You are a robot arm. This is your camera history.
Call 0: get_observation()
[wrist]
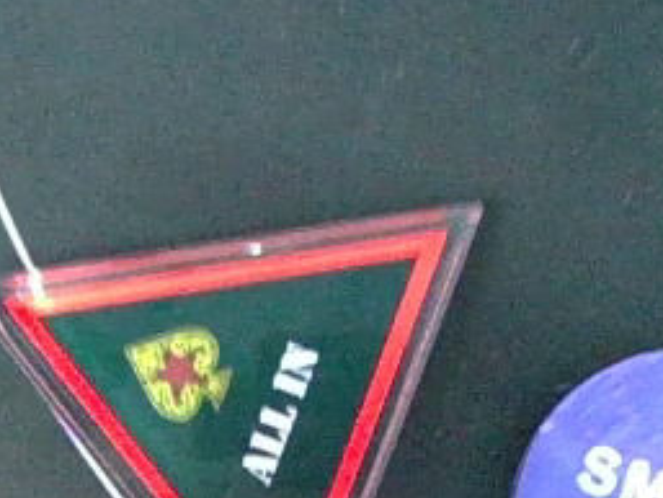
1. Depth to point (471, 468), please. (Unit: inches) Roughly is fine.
approximately 5 inches
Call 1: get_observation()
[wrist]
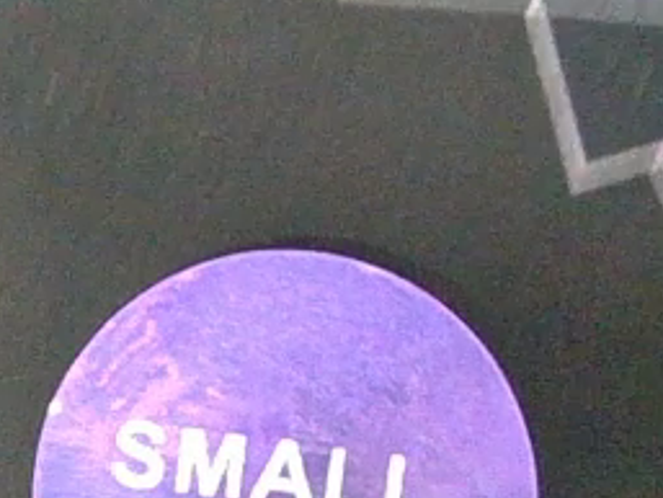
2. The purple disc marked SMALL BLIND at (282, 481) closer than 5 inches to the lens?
yep
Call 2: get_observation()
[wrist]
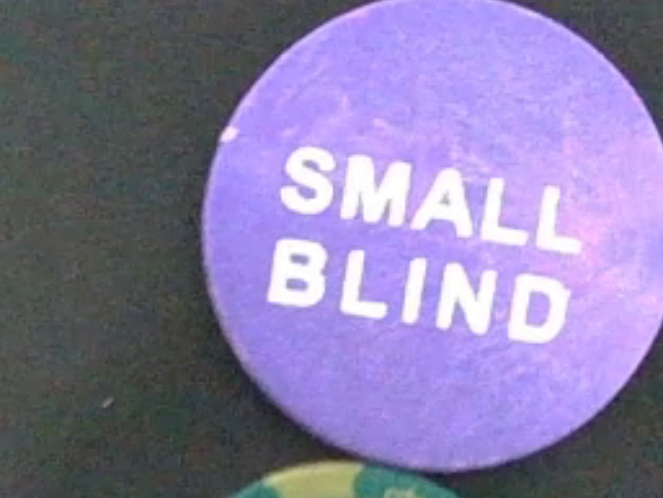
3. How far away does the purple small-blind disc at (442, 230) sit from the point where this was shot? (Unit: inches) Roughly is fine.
approximately 4 inches
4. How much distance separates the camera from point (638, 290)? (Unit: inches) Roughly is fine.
approximately 4 inches
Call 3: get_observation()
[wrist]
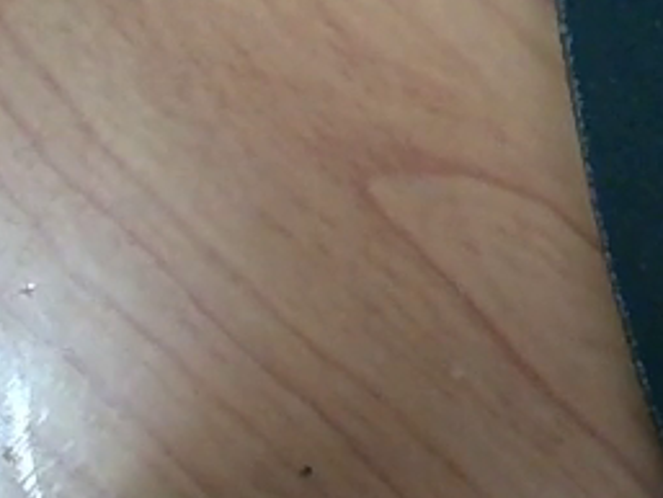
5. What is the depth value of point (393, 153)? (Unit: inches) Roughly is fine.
approximately 4 inches
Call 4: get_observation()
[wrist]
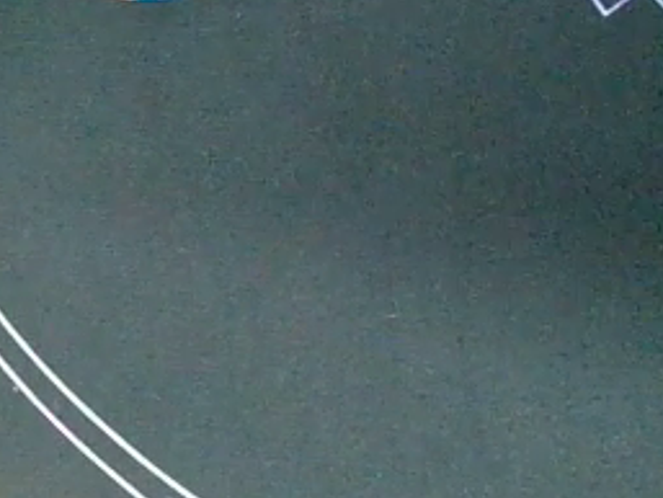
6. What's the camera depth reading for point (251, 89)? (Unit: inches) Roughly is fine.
approximately 8 inches
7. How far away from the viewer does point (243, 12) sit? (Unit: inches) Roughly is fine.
approximately 8 inches
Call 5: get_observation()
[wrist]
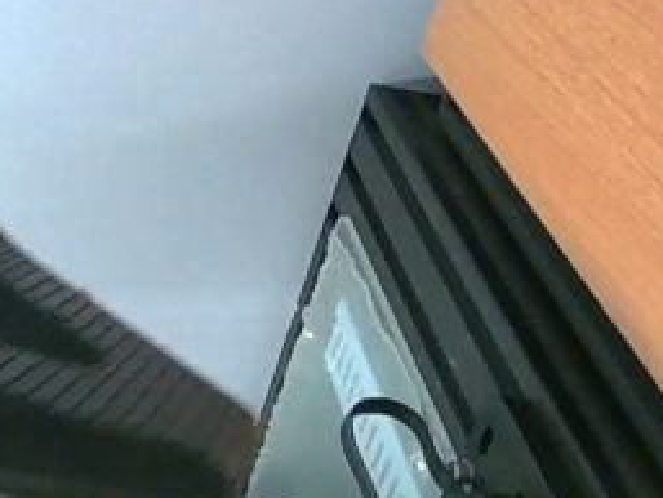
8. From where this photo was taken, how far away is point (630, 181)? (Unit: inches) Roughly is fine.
approximately 12 inches
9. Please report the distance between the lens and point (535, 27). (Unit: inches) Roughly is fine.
approximately 14 inches
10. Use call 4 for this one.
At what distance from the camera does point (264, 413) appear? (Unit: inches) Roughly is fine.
approximately 8 inches
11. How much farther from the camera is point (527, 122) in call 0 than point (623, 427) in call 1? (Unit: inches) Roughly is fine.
2 inches
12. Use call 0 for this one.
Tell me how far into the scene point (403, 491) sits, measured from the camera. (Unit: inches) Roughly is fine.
approximately 5 inches
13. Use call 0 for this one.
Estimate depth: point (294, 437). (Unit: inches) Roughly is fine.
approximately 5 inches
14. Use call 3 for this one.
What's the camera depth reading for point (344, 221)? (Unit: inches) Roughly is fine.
approximately 4 inches
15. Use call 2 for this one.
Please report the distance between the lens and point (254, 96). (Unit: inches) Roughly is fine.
approximately 4 inches
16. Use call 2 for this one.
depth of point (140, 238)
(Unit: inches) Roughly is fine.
approximately 4 inches
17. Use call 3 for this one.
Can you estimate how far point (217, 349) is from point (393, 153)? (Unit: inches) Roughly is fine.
approximately 1 inch
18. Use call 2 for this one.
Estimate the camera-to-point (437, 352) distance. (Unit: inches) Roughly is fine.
approximately 4 inches
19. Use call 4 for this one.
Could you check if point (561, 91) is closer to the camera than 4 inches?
nope
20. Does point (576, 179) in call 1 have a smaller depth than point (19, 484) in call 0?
yep
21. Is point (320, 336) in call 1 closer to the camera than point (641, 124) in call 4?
yep
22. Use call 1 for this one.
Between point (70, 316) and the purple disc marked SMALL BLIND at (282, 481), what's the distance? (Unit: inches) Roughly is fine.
approximately 1 inch
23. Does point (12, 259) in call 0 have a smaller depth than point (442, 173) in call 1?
nope
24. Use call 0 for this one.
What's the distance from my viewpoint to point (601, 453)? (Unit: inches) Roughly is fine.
approximately 5 inches
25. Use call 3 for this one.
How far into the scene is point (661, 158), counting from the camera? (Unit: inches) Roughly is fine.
approximately 4 inches
